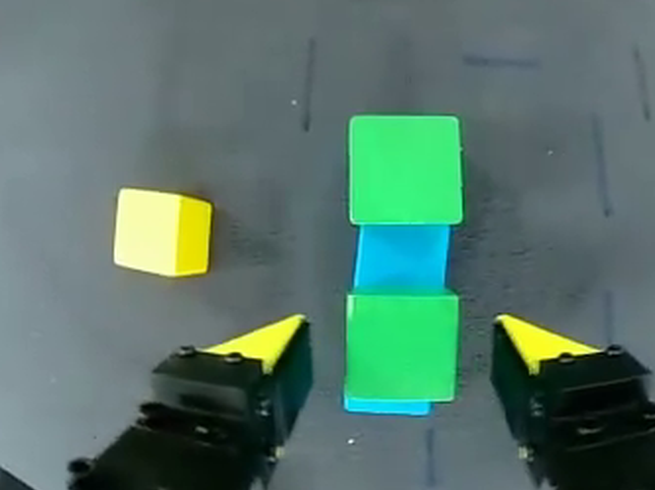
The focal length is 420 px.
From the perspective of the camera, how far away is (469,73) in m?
0.16

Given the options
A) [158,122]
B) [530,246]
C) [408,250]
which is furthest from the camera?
[158,122]

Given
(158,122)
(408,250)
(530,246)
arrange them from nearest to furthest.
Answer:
(408,250)
(530,246)
(158,122)

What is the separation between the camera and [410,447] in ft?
0.54

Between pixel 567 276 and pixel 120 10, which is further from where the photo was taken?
pixel 120 10

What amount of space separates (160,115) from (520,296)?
0.18 metres

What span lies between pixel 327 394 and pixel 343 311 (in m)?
0.04

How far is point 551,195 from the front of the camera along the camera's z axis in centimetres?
15.5

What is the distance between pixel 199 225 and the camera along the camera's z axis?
16.6 centimetres

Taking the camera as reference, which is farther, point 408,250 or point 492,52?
point 492,52

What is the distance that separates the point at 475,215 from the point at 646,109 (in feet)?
0.34

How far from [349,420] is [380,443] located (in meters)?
0.02

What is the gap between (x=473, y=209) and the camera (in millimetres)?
160

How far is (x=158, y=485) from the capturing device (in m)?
0.06

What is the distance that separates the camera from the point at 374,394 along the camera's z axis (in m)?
0.11

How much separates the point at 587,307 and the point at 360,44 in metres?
0.15

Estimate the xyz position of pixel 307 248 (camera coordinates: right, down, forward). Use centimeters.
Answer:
(-0.8, 0.2, 17.0)

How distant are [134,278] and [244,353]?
0.11m

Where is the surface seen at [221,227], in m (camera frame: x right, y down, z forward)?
(-0.046, -0.006, 0.176)

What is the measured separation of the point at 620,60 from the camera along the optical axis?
0.15 meters

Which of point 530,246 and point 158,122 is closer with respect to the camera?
point 530,246

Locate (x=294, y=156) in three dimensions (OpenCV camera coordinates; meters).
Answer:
(-0.014, -0.036, 0.171)

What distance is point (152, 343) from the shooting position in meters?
0.18
